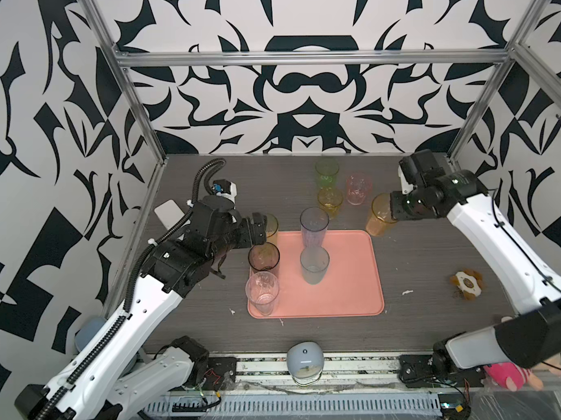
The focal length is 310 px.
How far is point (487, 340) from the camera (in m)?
0.539
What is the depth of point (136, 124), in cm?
113.0
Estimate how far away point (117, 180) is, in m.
0.996
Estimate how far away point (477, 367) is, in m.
0.757
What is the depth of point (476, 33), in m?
0.925
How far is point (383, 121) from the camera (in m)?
1.188
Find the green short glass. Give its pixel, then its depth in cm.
(327, 168), 107.7 cm
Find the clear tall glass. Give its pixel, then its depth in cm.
(262, 287), 82.8 cm
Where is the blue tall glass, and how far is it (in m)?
(314, 225), 0.869 m
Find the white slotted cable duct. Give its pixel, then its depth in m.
(330, 403), 0.717 m
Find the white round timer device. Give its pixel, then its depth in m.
(305, 359), 0.698 m
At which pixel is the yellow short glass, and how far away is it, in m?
(325, 199), 1.020 m
